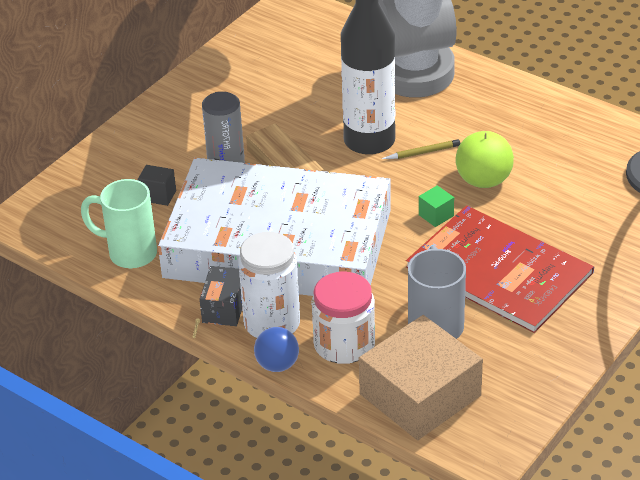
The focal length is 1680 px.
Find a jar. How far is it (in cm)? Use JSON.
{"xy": [269, 283], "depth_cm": 209.2}
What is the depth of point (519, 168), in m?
2.408
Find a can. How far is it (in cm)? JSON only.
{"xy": [223, 127], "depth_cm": 232.6}
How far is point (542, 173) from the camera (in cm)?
239.8
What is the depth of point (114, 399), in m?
2.937
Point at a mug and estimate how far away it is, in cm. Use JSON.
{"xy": [437, 289], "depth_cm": 208.5}
